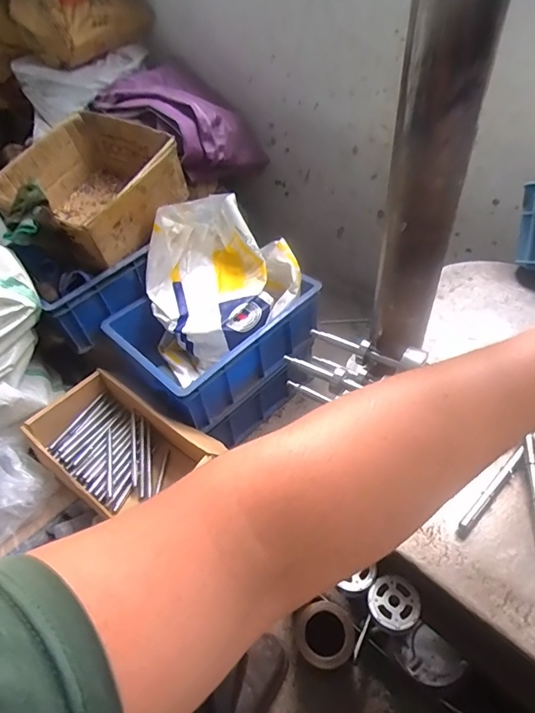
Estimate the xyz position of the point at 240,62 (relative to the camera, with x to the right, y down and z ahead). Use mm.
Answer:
(-71, -767, 1187)

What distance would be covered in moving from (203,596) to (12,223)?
2.849ft

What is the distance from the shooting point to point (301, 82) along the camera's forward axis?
1.076 meters

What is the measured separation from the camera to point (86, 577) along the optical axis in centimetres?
19.6

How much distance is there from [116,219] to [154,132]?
223 millimetres

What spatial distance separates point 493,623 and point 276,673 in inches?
18.63

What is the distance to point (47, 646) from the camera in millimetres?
174

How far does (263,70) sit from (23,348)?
890mm

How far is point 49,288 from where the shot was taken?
93.0cm

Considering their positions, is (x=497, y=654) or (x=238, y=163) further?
(x=238, y=163)

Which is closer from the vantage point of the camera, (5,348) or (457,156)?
(457,156)

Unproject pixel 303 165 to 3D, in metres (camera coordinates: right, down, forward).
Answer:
(0.099, -0.520, 1.241)

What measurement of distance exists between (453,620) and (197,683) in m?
0.681

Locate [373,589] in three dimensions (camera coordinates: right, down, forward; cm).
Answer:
(11.3, 24.9, 48.5)

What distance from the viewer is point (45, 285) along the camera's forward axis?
0.929m

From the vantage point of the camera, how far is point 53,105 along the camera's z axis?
1.267 metres

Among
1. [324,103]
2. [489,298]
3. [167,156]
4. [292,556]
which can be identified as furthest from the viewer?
[324,103]

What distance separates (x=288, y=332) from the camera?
98.1 centimetres

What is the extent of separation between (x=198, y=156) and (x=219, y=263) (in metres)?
0.256

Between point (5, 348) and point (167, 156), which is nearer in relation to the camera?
point (5, 348)

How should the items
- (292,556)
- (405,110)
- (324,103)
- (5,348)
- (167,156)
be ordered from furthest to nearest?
(324,103) → (167,156) → (5,348) → (405,110) → (292,556)

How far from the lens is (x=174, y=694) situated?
194 mm

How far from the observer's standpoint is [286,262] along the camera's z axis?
971 mm
